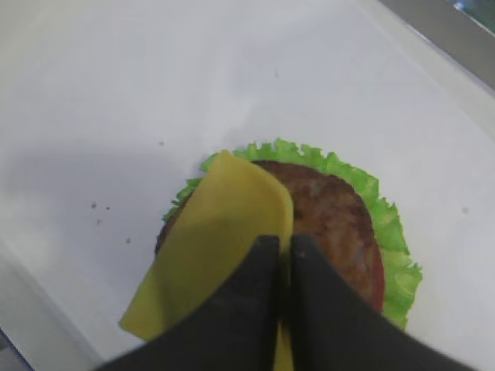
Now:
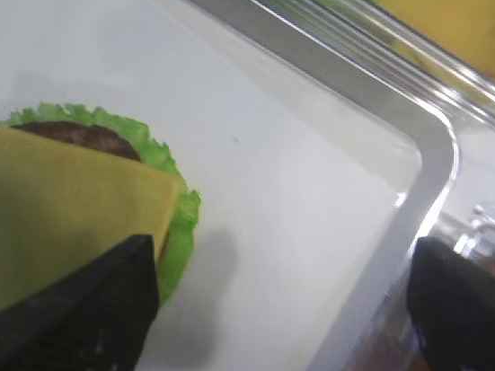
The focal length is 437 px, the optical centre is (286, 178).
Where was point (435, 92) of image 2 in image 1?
out of view
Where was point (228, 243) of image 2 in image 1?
[434, 328]
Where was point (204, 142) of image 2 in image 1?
[427, 205]
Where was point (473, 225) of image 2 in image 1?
out of view
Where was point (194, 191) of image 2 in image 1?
[416, 265]
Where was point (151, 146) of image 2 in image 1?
[379, 204]
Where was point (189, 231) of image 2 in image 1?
[403, 311]
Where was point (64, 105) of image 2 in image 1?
[299, 145]
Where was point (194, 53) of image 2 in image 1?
[435, 105]
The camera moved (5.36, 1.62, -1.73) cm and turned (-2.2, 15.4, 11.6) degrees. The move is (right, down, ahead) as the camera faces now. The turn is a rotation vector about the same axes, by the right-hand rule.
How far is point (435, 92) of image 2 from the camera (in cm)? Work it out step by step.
In image 1: out of view, so can't triangulate
Depth by eye ≈ 22.1 cm
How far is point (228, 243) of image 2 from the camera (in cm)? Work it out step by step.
In image 1: (434, 328)
Lens distortion: small
Corrected for the turn = (434, 328) rotated by (2.2, -15.4, -11.6) degrees = (334, 282)
Parallax in x = 334 − 228 = 106 px
Pixels from centre = 334 − 286 = 48 px
Depth = (focal length × move right − pixels from centre × move ahead) / parallax = (437 × 5.36 − 48 × (-1.73)) / 106 = (2342.32 − (-83.04)) / 106 = 2425.36 / 106 = 22.9 cm
